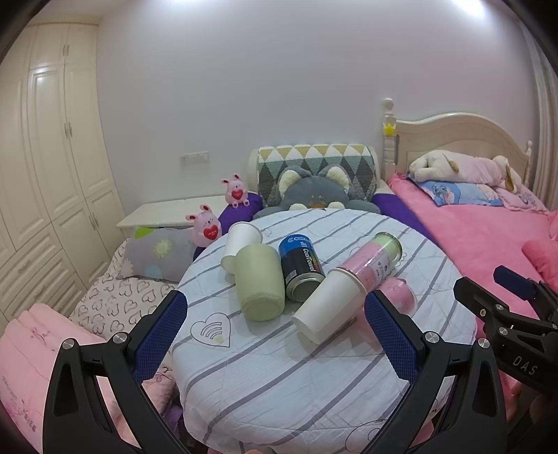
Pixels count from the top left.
Report the depth value at pixel (x=321, y=129). In inches, please. A rough figure will do. Answer in a sentence.
I'd estimate 47 inches.
Quick one: depth of pixel (x=146, y=153) in inches? A rough figure will do. Tell me briefly.
About 55 inches from the camera.
Does pixel (x=457, y=190) sit beyond the 83 inches mark from the camera? True or false?
false
In this photo, does pixel (x=217, y=200) lie less than 100 inches from the point the shot was taken from? True or false?
true
Could you tell me how far apart pixel (x=457, y=190) and pixel (x=321, y=129) really are in inches? A rough figure will do. Answer in a sentence.
It's about 35 inches.
